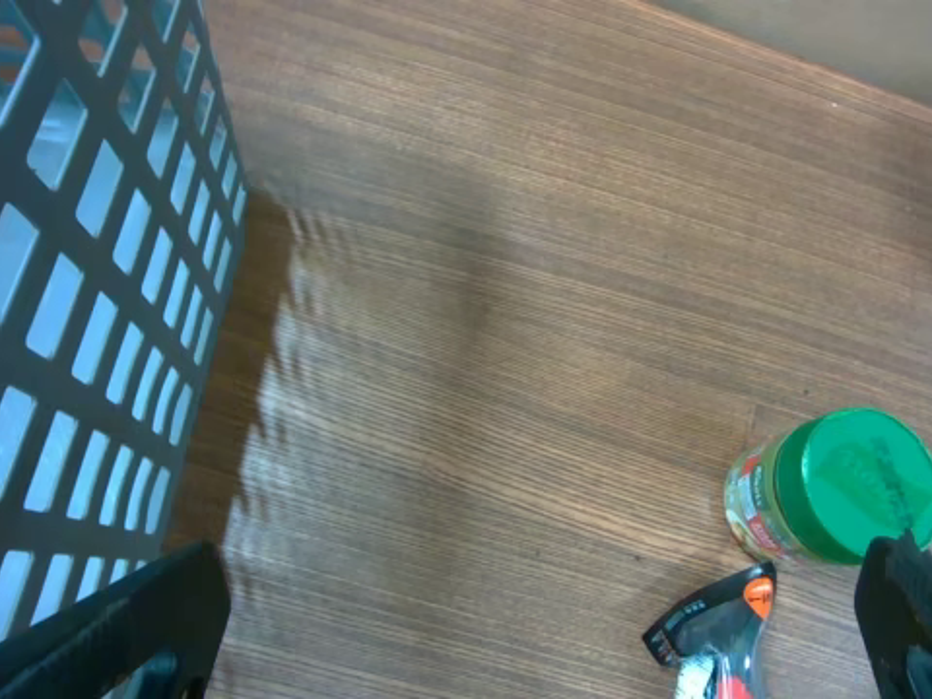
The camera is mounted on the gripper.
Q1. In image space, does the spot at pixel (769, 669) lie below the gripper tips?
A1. Yes.

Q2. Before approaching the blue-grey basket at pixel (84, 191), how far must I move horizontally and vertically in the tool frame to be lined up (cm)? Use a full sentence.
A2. Aligning the claw with the blue-grey basket at pixel (84, 191) in the gripper's own frame takes 12.4 centimeters left and 3.7 centimeters up.

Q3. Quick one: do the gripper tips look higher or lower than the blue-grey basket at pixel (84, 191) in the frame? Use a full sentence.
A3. The gripper tips are lower in the frame.

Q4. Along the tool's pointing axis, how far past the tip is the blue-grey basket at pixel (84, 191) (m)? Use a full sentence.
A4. The approach depth from the fingertips to the blue-grey basket at pixel (84, 191) is about 0.100 meters.

